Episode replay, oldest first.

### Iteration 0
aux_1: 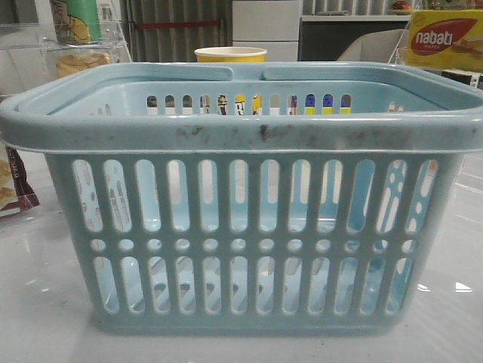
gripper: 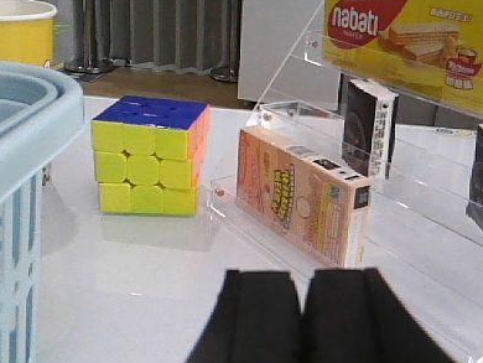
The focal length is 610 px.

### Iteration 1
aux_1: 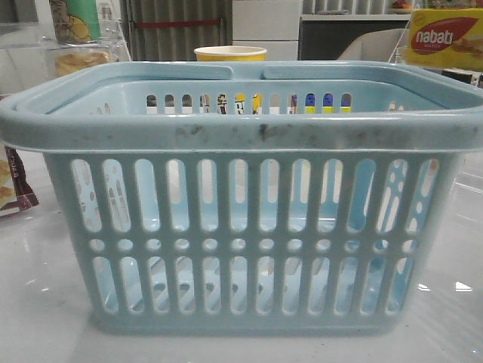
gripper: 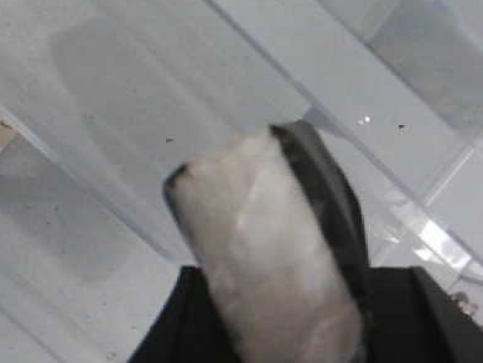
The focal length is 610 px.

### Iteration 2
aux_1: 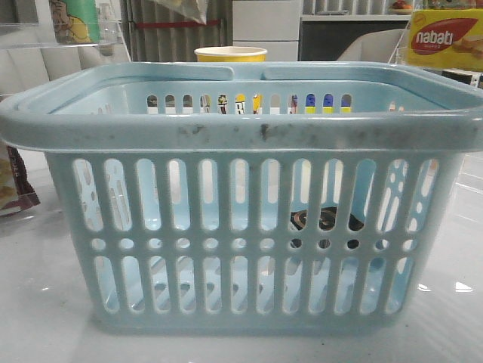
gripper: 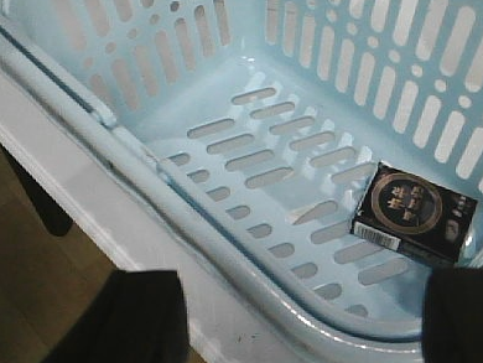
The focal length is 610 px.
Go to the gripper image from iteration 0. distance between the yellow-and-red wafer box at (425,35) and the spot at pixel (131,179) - 29.2 cm
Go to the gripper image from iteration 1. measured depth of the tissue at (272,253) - 9.5 cm
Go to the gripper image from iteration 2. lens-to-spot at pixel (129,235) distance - 44.2 cm
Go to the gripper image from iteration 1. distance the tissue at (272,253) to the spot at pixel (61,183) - 16.8 cm
